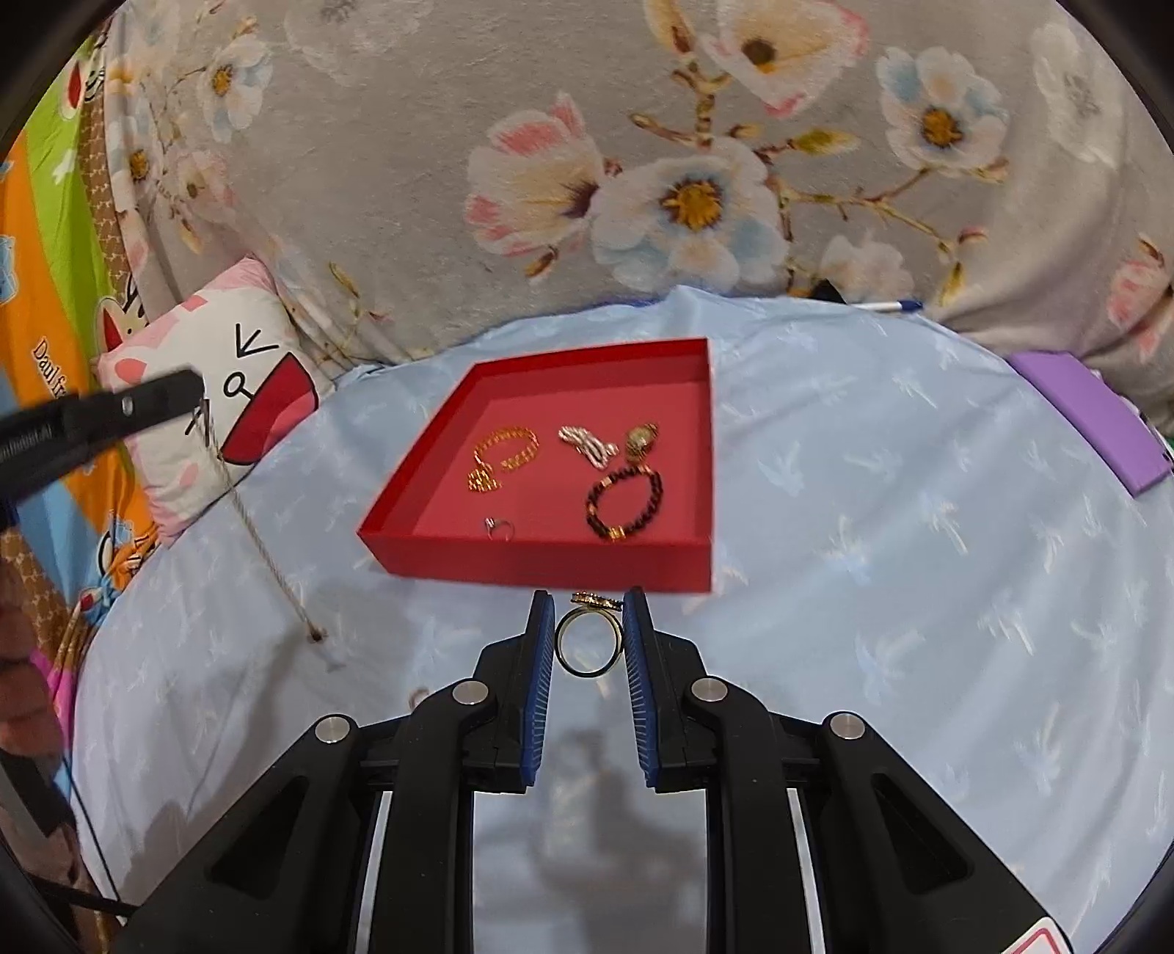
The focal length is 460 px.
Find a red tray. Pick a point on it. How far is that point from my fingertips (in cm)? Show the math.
Where the fingertips would meet: at (594, 618), depth: about 12.9 cm
Red tray: at (569, 558), depth: about 25.8 cm
Ahead = object depth - fingertip depth = 25.8 - 12.9 = 12.9 cm
Right of the fingertips: about -1.3 cm
Down from the fingertips: about 0.0 cm
Straight-line distance = sqrt(ahead^2 + right^2 + down^2) = sqrt(12.9^2 + (-1.3)^2 + 0.0^2) = 13.0 cm
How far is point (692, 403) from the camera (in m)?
0.401
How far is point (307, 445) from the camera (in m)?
0.518
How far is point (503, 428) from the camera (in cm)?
43.9
